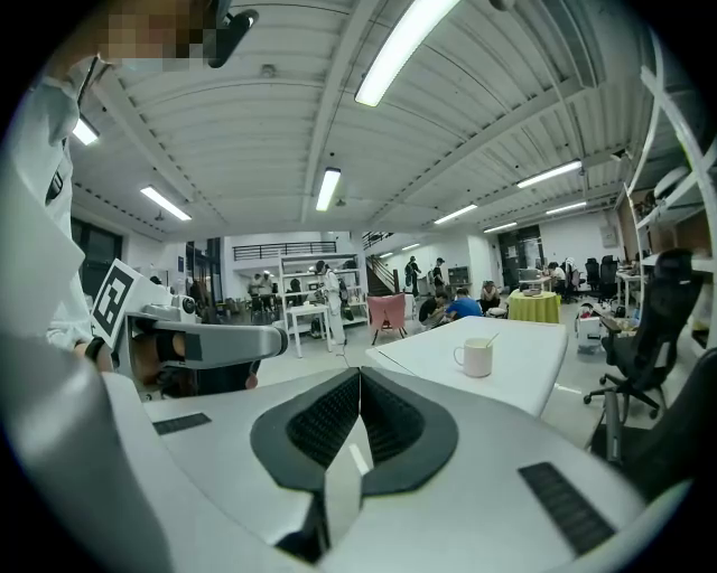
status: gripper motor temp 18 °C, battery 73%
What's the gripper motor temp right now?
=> The gripper motor is at 18 °C.
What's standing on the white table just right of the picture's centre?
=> It's a light-coloured mug with a thin stick poking out of it.
In this picture, how far from the camera is the spot at pixel 490,241 (m)? A rough figure will do. Just the number.
=> 4.8
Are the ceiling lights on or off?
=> The ceiling lights are on.
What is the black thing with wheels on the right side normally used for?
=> It's normally used for sitting on at a desk.
Does the cup at 475,358 sit beyond the 0.2 meters mark from the camera?
=> yes
